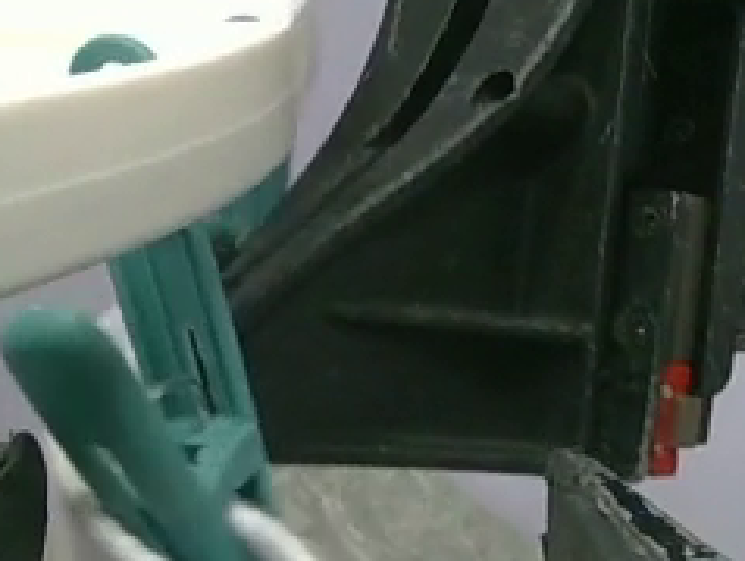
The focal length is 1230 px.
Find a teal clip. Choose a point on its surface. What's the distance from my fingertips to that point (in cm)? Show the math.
Where the fingertips would meet: at (294, 477), depth ≈ 14.9 cm
Teal clip: at (170, 509), depth ≈ 14.7 cm
Forward = object depth - fingertip depth = 14.7 - 14.9 = -0.2 cm
Right of the fingertips ≈ -1.5 cm
Down from the fingertips ≈ 0.4 cm
Straight-line distance = sqrt(forward^2 + right^2 + down^2) = sqrt((-0.2)^2 + (-1.5)^2 + 0.4^2) = 1.6 cm
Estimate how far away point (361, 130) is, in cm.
21.4
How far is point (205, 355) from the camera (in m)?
0.16
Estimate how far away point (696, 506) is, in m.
0.90
